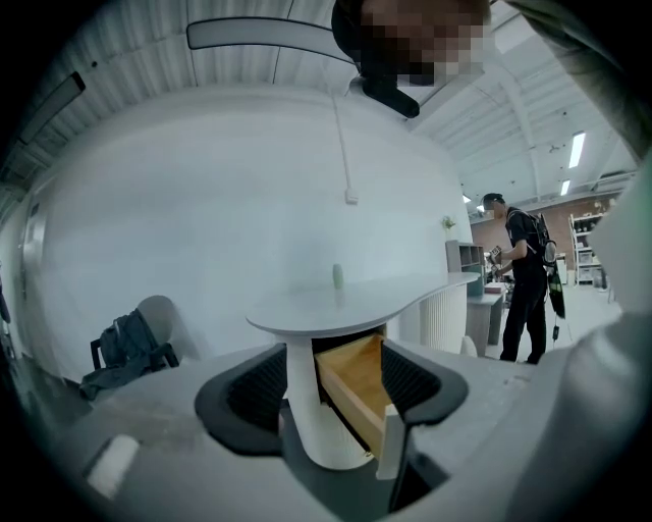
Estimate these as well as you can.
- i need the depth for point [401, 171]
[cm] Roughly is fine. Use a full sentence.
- In this image, the depth of point [401, 171] is roughly 123 cm.
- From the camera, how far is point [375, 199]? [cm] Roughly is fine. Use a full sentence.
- The z-distance from the camera to point [375, 199] is 107 cm.
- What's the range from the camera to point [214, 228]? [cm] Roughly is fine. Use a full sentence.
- Seen from the camera, point [214, 228] lies at a depth of 68 cm.
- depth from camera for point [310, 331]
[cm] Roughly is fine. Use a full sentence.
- The distance between the lens and point [310, 331] is 25 cm.
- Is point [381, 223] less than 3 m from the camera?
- Yes
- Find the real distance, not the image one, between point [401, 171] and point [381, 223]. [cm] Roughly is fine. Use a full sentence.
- A string stretched from point [401, 171] to point [381, 223] would measure 65 cm.
